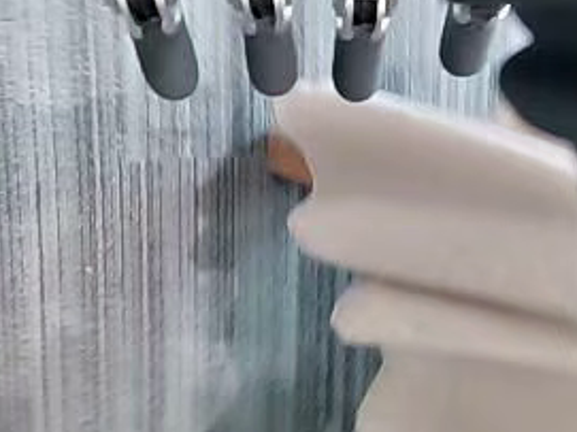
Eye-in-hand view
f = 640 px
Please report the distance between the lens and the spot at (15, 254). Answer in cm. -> 57.3 cm
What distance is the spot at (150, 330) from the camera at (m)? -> 0.650 m
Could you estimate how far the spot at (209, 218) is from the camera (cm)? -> 63.5 cm
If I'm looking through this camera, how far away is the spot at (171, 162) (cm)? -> 60.2 cm
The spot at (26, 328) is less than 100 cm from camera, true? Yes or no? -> yes
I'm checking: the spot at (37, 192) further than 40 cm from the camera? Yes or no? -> yes
